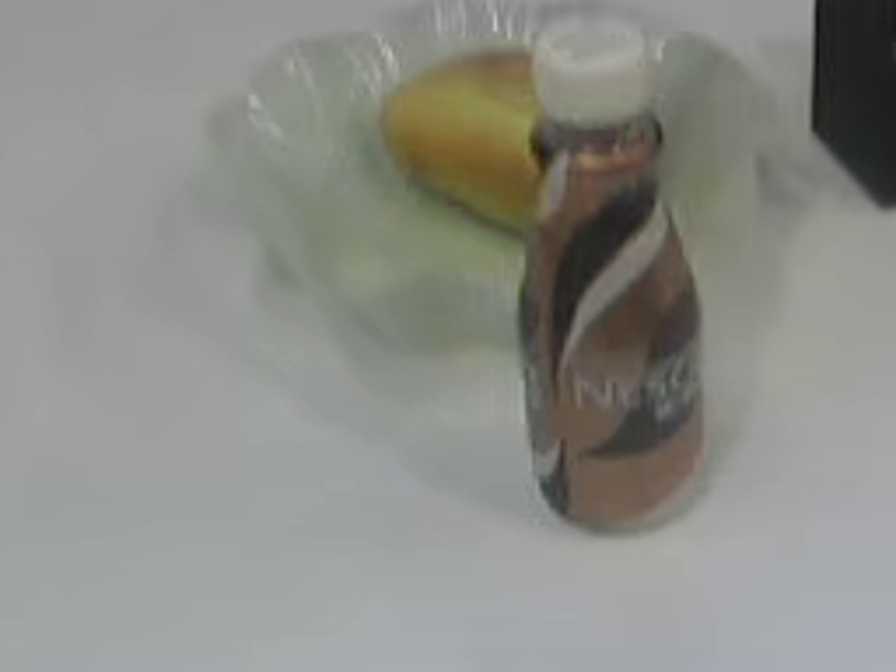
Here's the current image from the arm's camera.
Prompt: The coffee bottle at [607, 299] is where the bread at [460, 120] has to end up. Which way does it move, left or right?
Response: right

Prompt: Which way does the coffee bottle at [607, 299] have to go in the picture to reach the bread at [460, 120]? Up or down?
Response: up

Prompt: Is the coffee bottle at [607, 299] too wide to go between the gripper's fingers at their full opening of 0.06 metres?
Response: no

